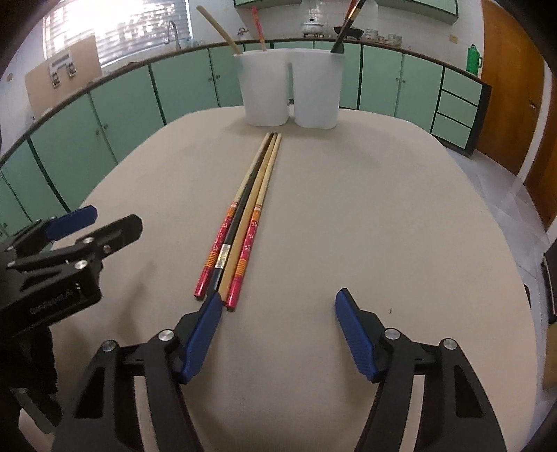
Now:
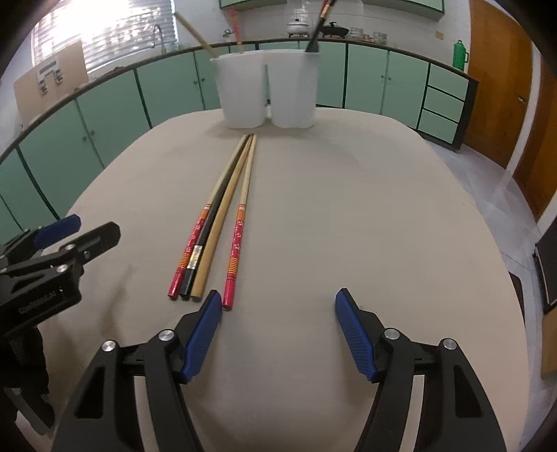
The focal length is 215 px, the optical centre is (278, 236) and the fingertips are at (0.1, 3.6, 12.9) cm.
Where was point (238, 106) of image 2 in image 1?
[262, 104]
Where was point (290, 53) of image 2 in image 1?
[315, 53]
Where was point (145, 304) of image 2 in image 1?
[167, 303]
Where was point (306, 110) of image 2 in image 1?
[330, 111]
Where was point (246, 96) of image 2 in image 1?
[269, 94]
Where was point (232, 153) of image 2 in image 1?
[256, 151]
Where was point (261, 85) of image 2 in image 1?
[284, 83]
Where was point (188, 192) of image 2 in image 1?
[212, 189]
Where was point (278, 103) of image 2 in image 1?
[301, 102]
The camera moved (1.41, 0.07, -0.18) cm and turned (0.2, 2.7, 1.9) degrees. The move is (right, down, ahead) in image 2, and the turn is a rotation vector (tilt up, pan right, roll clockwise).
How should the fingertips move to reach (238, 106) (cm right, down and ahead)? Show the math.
Match in image 1: (262, 104)
Lens distortion: too large to triangulate
Depth by eye: about 26.3 cm
Right of the camera: about -5.7 cm
Down from the camera: about -18.7 cm
From the fingertips = (right, down, depth) - fingertips = (-5.7, -18.7, 26.3) - (0.1, 3.6, 12.9) = (-5.8, -22.3, 13.4) cm
If I closed now, would that point be between the fingertips? no
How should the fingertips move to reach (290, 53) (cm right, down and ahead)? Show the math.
Match in image 1: (315, 53)
Lens distortion: too large to triangulate
Depth by eye: about 18.9 cm
Right of the camera: about 1.4 cm
Down from the camera: about -22.4 cm
From the fingertips = (right, down, depth) - fingertips = (1.4, -22.4, 18.9) - (0.1, 3.6, 12.9) = (1.3, -26.0, 6.0) cm
If I closed now, would that point be between the fingertips? no
